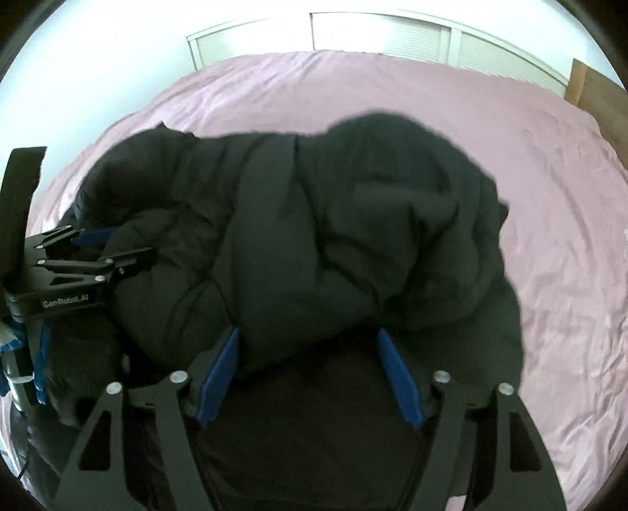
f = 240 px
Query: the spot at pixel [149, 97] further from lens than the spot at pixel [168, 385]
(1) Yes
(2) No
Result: (1)
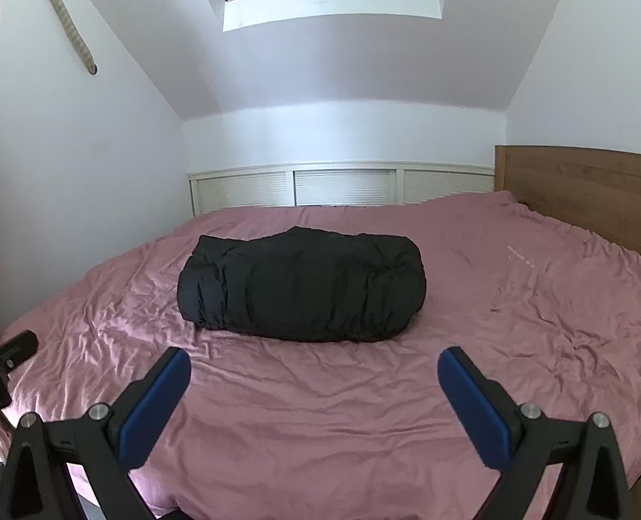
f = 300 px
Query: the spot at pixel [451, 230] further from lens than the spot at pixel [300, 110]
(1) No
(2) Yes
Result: (1)
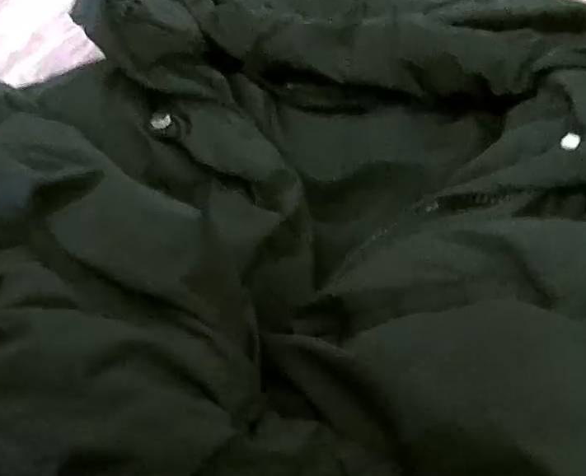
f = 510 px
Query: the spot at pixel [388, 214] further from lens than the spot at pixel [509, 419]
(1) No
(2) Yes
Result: (2)
